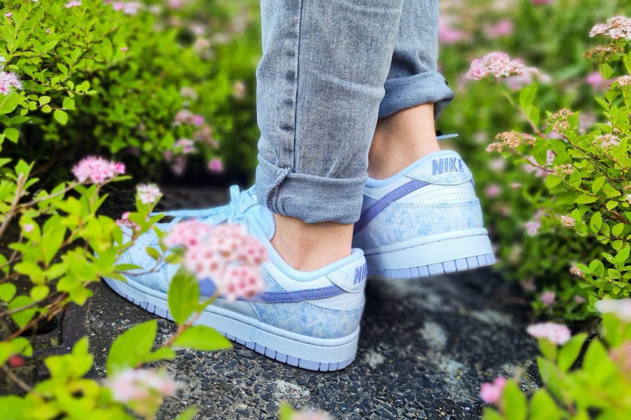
As the crow flies, the sneaker at (283, 305) to the purple swoosh at (280, 295) is 1 cm.
The sneaker at (283, 305) is at a depth of 65 cm.
The rubber outsole at (237, 340) has a depth from the camera of 68 cm.
